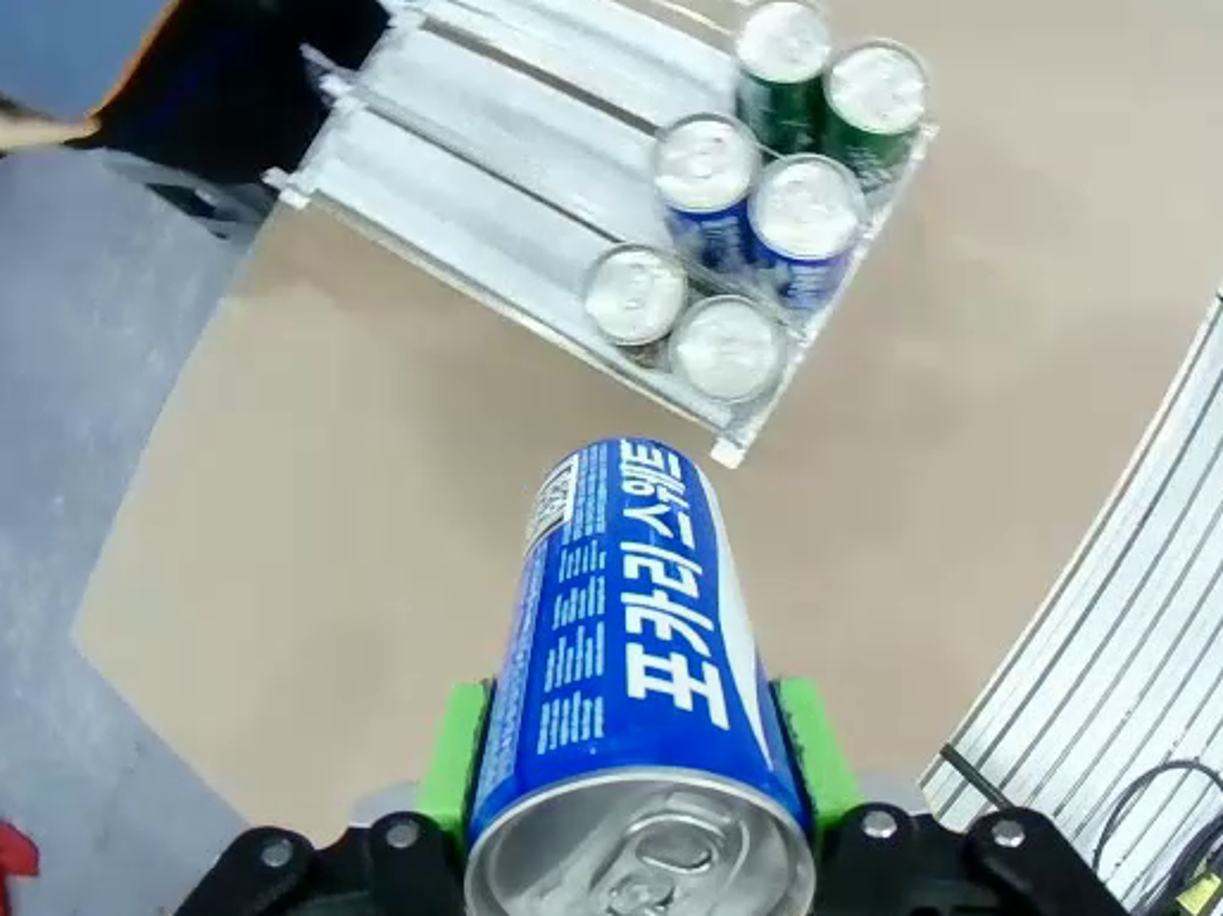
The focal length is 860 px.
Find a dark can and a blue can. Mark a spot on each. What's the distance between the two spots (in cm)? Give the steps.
Dark can: pixel (807, 201), depth ≈ 37.9 cm
Blue can: pixel (707, 158), depth ≈ 38.7 cm
Offset in the image plane ≈ 5.1 cm
Depth offset = 38.7 − 37.9 = 0.8 cm
Straight-line distance = √(offset in the image plane² + depth offset²) = √(5.1² + 0.8²) = 5.2 cm
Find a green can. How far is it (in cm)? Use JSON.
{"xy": [876, 79], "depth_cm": 37.4}
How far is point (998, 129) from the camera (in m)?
0.50
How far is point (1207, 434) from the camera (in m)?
0.60
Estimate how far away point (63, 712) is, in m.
1.61
